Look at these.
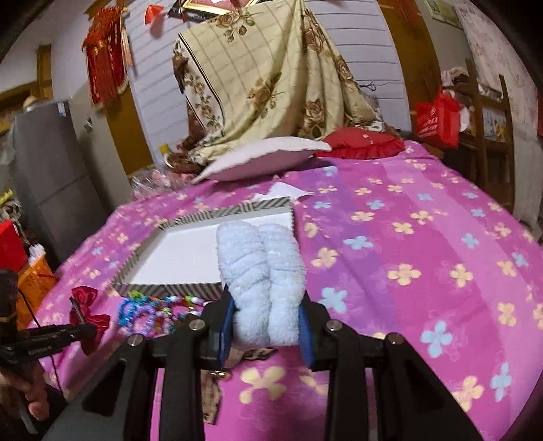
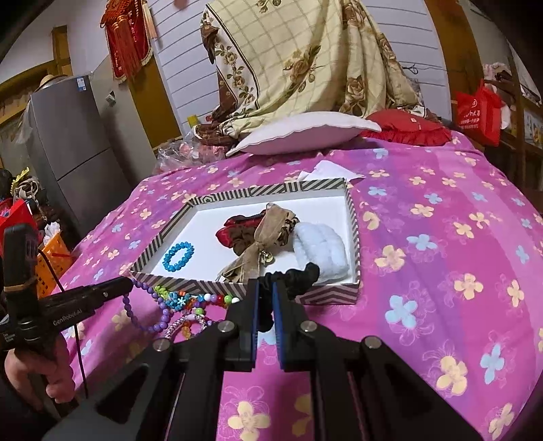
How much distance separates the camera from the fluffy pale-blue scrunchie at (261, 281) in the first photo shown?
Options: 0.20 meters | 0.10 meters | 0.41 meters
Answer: 0.10 meters
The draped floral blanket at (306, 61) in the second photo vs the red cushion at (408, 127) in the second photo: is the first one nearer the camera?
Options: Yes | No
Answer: No
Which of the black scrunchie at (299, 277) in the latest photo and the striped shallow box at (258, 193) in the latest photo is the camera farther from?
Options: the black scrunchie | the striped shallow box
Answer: the striped shallow box
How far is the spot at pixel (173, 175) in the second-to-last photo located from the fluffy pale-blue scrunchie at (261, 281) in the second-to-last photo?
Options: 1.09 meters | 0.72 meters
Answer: 1.09 meters
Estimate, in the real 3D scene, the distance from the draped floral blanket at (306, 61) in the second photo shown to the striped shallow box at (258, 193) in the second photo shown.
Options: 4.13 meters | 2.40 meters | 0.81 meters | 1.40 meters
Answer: 0.81 meters
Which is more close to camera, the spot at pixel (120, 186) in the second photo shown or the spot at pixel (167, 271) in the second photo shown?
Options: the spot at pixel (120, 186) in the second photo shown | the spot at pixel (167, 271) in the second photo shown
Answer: the spot at pixel (167, 271) in the second photo shown
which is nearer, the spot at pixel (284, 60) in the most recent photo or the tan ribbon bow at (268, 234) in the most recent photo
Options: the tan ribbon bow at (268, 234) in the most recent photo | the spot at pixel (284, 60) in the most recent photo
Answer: the tan ribbon bow at (268, 234) in the most recent photo
